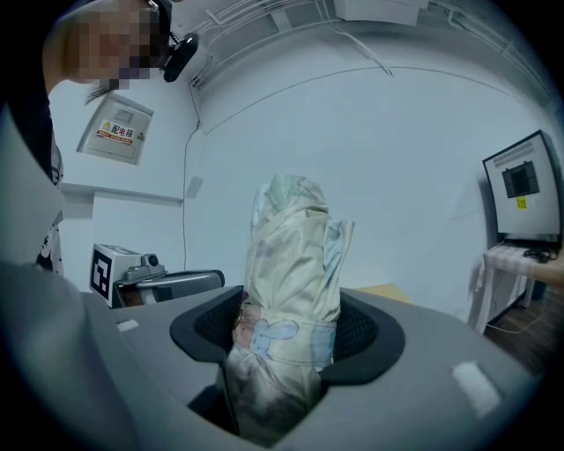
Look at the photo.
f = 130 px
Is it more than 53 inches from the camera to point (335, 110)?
no
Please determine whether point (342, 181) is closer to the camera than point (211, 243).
yes
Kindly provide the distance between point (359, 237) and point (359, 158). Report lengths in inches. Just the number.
16.3
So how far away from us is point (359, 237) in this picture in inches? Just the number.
23.6
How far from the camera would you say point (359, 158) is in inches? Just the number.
23.8
